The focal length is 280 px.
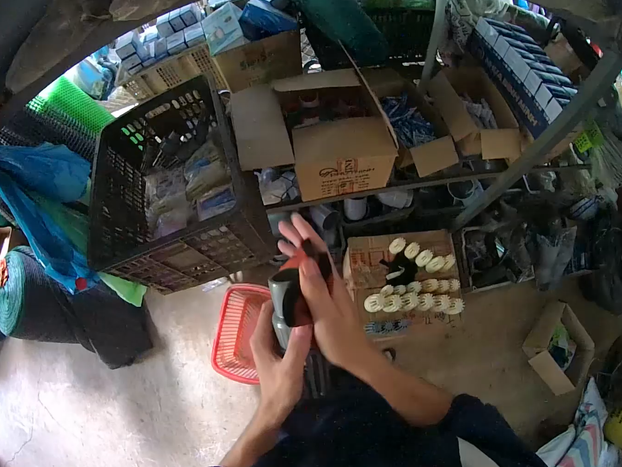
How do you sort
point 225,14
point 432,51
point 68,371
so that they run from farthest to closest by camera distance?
point 68,371, point 432,51, point 225,14

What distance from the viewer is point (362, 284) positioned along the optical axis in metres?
1.123

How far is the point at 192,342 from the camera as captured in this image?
1.401m

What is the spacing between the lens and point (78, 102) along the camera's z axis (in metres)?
1.033

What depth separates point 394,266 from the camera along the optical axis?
3.821ft

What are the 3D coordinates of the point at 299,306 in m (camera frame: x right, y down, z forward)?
(-0.010, 0.067, 0.253)

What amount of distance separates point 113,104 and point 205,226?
7.536 feet

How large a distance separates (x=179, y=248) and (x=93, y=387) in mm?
1800

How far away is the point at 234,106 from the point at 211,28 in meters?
0.302

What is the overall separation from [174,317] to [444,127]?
1.586 m

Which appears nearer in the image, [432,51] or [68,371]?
[432,51]

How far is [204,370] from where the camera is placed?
135.9 centimetres

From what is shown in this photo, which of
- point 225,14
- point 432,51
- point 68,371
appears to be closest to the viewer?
point 225,14

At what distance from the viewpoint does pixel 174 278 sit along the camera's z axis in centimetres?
62.5

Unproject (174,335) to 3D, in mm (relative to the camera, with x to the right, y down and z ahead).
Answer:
(-766, 585, 1406)

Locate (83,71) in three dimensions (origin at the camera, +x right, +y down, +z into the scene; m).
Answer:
(-1.287, -1.008, 1.056)

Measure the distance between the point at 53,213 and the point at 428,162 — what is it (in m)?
0.873

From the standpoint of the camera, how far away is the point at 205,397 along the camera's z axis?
4.266 ft

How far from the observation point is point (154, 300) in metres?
1.466

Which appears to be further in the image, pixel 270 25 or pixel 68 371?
pixel 68 371

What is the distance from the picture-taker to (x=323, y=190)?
0.693 m

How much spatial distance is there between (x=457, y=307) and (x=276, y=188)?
2.535 feet
